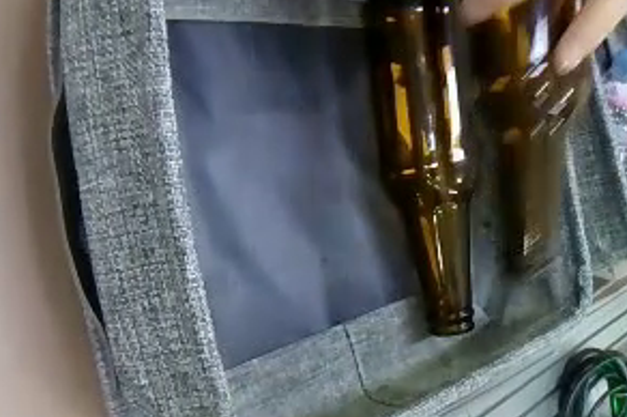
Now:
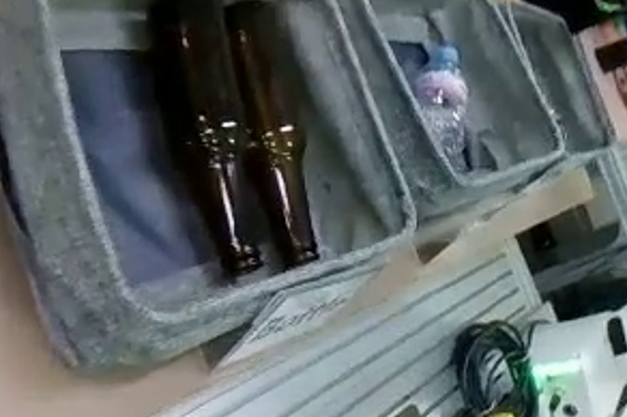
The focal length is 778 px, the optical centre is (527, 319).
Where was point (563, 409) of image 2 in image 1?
out of view
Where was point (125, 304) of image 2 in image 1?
out of view
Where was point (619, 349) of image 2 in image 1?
out of view
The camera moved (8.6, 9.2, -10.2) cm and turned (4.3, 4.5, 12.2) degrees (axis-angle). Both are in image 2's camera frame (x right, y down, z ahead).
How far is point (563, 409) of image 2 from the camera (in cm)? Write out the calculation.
In image 1: out of view, so can't triangulate
Depth ≈ 116.0 cm
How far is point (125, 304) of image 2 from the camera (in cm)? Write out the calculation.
In image 1: out of view, so can't triangulate
Depth ≈ 33.2 cm
